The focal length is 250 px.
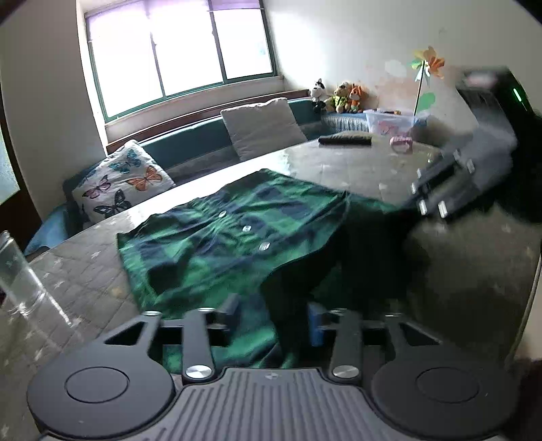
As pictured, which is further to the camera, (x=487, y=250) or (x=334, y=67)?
(x=334, y=67)

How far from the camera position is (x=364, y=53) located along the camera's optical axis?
4.936 ft

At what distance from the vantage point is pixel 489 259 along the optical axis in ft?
0.727

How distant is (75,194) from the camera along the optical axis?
1294mm

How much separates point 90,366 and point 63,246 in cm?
63.9

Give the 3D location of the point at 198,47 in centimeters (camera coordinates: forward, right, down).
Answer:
(204.5, -79.8, -205.6)

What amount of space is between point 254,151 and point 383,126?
3.189ft

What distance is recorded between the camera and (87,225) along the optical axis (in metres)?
1.278

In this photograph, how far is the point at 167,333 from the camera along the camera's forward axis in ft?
0.290

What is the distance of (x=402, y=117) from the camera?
1.328 m

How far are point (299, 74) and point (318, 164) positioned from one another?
2.328 m

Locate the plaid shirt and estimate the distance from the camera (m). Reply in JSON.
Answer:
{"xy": [237, 231], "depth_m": 0.367}

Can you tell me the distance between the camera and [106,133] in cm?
189.5

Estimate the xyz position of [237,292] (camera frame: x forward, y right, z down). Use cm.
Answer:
(24.8, -3.5, 5.4)

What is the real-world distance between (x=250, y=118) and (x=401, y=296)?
187.1 centimetres

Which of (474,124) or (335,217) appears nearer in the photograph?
(335,217)

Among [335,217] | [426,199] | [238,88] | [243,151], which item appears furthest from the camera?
[238,88]

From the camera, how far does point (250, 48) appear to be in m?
2.293
